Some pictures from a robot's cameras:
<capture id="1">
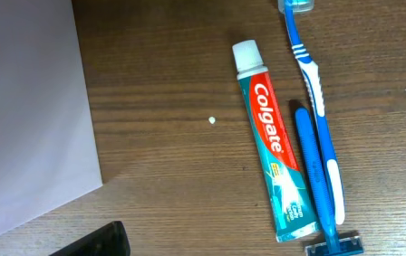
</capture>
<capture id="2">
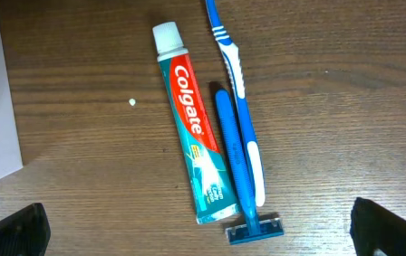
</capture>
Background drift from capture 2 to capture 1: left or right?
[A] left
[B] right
B
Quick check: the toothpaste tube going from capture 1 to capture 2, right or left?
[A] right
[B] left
B
